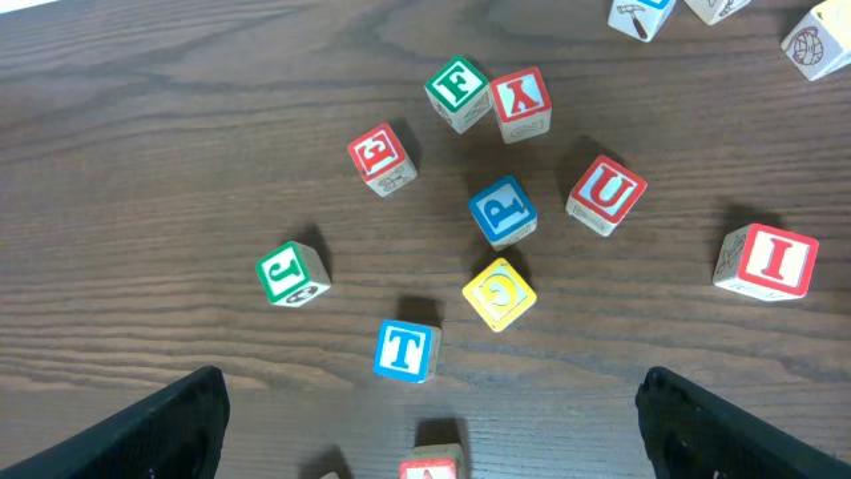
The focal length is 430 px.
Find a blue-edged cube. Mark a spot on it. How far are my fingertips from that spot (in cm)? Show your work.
Where the fingertips would meet: at (424, 393), depth ≈ 9.5 cm
Blue-edged cube: at (503, 210), depth ≈ 24.2 cm
Ahead = object depth - fingertip depth = 24.2 - 9.5 = 14.7 cm
Right of the fingertips ≈ 4.3 cm
Down from the fingertips ≈ -5.0 cm
Total distance = √(ahead² + right² + down²) = √(14.7² + 4.3² + (-5.0)²) = 16.1 cm
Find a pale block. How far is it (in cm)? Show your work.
Position in the image: (636, 21)
Edge pixels: (608, 21), (664, 21)
Size in the image = 664 - 608 = 56 px
Physical size ≈ 3.4 cm
Distance from the camera = focal length × physical size / size in the image = 430 × 3.4 / 56 = 26.1 cm
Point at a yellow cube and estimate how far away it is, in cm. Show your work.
Position in the image: (500, 294)
Edge pixels: (480, 273), (518, 316)
Size in the image = √((518 - 480)² + (316 - 273)²) = 57 px
Physical size ≈ 3.0 cm
Distance from the camera = focal length × physical size / size in the image = 430 × 3.0 / 57 = 22.6 cm
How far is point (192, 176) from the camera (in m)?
0.331
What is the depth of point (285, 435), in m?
0.275
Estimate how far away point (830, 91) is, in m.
0.245
